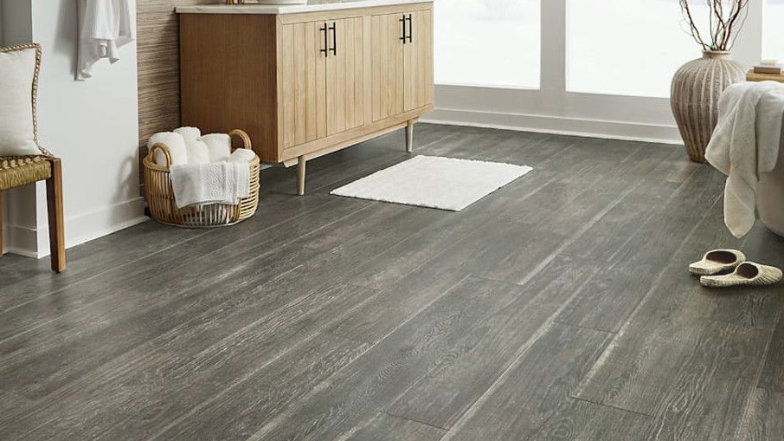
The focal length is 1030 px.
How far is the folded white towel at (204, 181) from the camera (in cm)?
430.1
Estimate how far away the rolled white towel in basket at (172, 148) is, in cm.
443.0
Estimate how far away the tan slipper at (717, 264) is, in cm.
364.1
